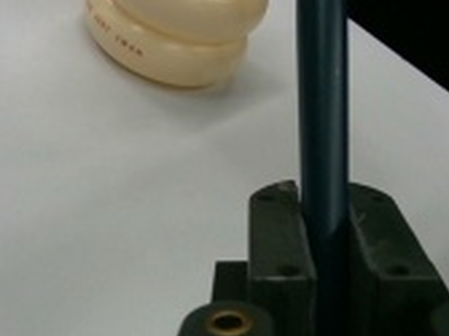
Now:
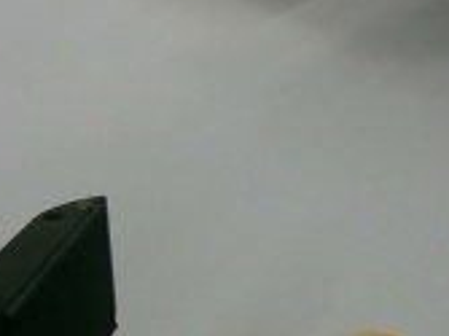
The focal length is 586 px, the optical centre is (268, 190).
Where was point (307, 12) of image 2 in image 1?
[222, 133]
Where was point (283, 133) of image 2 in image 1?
[180, 288]
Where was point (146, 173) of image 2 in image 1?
[13, 330]
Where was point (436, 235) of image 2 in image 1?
out of view
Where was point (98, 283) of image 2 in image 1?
on the gripper
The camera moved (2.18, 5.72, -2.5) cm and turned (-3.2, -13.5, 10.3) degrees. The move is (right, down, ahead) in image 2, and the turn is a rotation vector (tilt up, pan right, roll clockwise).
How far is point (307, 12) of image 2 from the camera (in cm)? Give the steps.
Same point in image 1: (222, 133)
Lens distortion: small
Without the rotation = (222, 133) rotated by (3.2, 13.5, -10.3) degrees = (348, 96)
Disparity in y = 96 − 12 = 84 px
Pixels from centre = 96 − 190 = -94 px
Depth = (focal length × move down − pixels from centre × move ahead) ÷ disparity = (586 × 5.72 − (-94) × (-2.5)) ÷ 84 = (3351.92 − 235) ÷ 84 = 3116.92 ÷ 84 = 37.1 cm
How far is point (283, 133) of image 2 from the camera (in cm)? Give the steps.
Same point in image 1: (180, 288)
Lens distortion: small
Without the rotation = (180, 288) rotated by (3.2, 13.5, -10.3) degrees = (334, 256)
Disparity in y = 256 − 133 = 123 px
Pixels from centre = 256 − 190 = 66 px
Depth = (focal length × move down − pixels from centre × move ahead) ÷ disparity = (586 × 5.72 − 66 × (-2.5)) ÷ 123 = (3351.92 − (-165)) ÷ 123 = 3516.92 ÷ 123 = 28.6 cm
